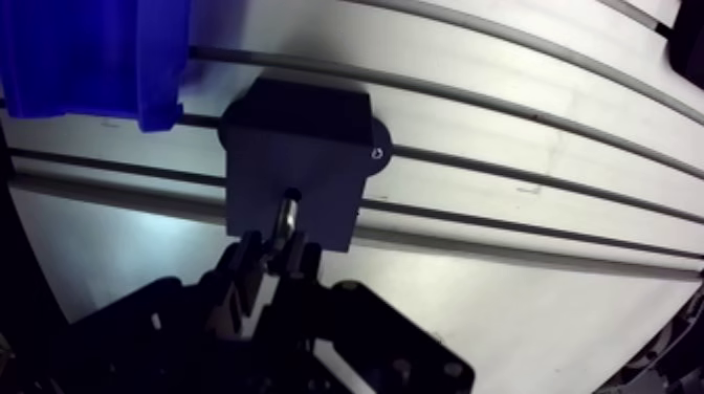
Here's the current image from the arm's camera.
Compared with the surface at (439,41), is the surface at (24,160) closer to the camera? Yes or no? no
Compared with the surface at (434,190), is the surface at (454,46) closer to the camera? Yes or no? yes
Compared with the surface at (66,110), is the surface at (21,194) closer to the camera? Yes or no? no
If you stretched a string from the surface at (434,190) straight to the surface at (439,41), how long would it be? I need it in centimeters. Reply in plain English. The distance of the surface at (434,190) from the surface at (439,41) is about 11.3 cm.
